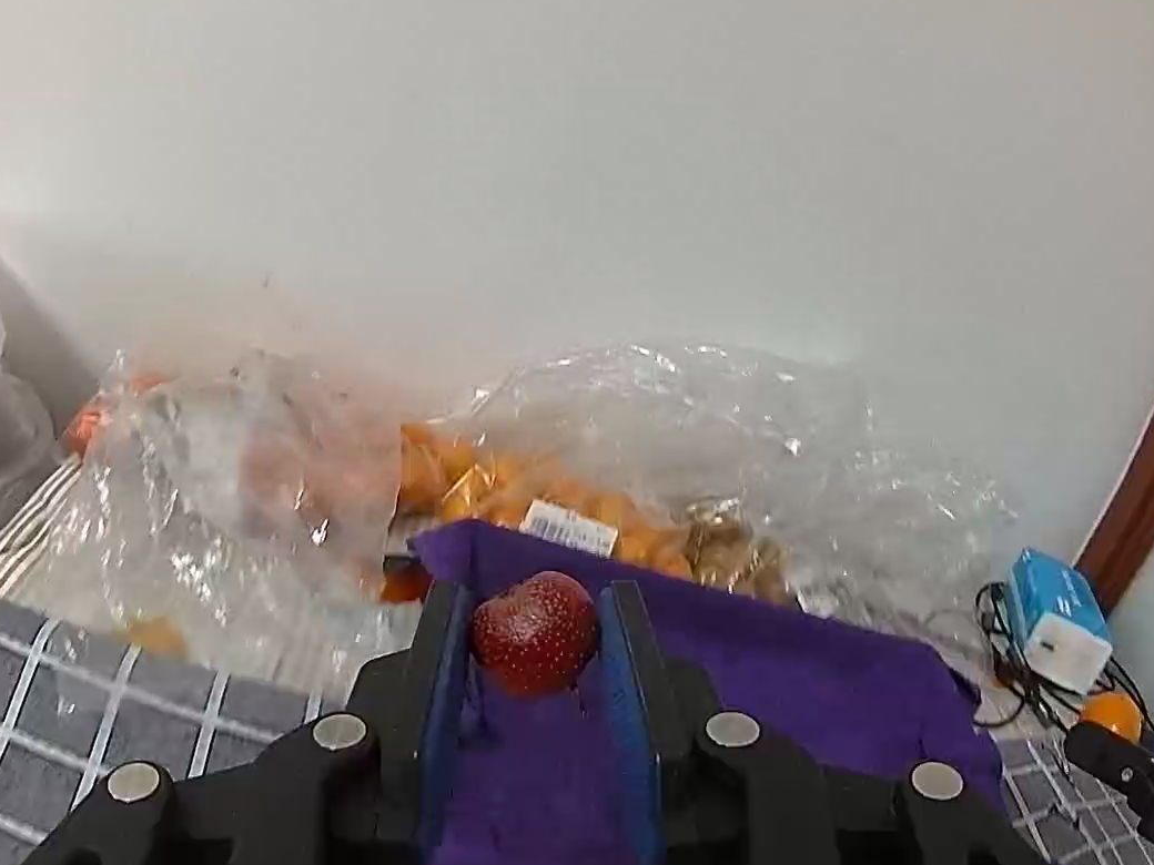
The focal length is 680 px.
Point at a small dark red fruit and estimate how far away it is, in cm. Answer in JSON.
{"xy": [535, 628], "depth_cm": 11.4}
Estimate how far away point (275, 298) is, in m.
0.462
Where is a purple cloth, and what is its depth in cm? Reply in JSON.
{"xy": [766, 667], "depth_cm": 37.9}
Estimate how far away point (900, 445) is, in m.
0.467
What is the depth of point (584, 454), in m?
0.448
